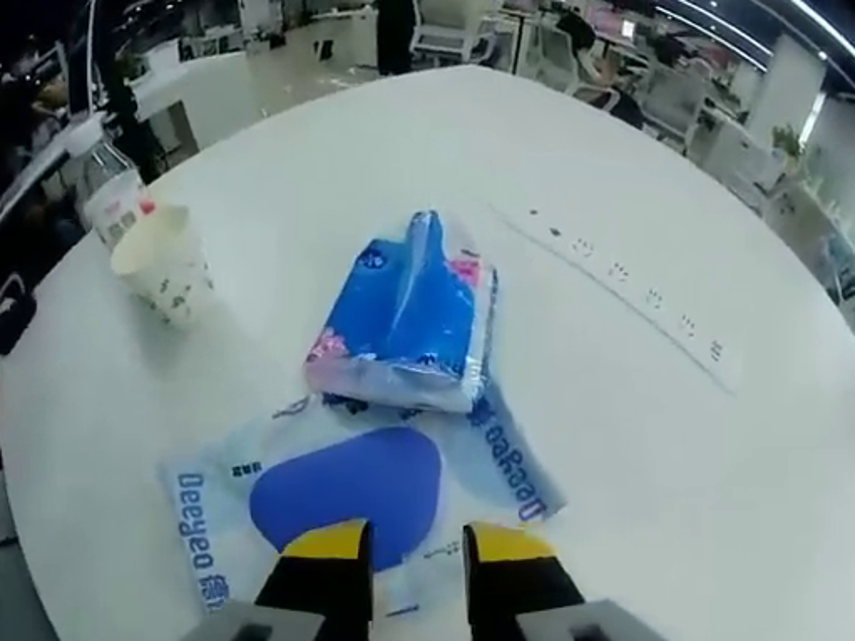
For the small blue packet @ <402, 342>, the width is 10.6 cm.
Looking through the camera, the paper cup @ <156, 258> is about 17.3 cm away.
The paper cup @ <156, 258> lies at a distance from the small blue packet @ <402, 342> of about 17.0 cm.
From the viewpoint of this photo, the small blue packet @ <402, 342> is 19.2 cm away.
